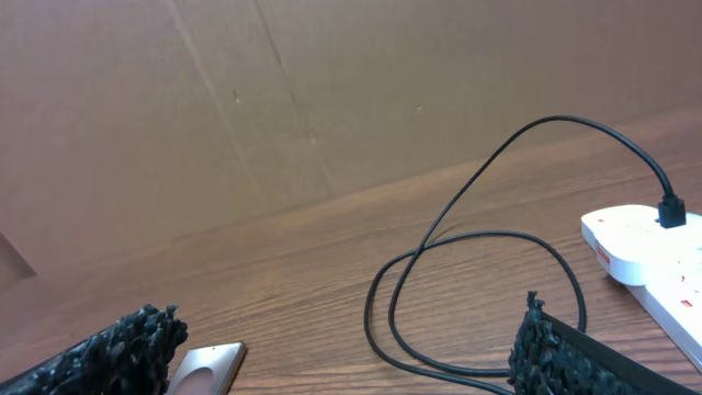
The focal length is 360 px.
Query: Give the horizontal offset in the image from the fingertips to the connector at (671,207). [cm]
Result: For the connector at (671,207): 22.8 cm right.
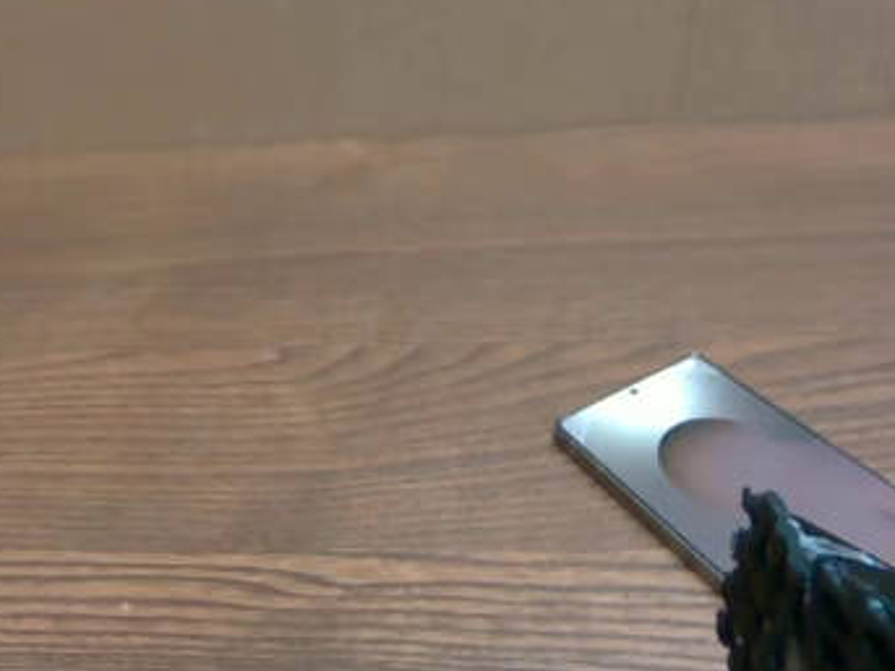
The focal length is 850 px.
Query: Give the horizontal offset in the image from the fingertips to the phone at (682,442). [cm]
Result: For the phone at (682,442): 12.9 cm right.
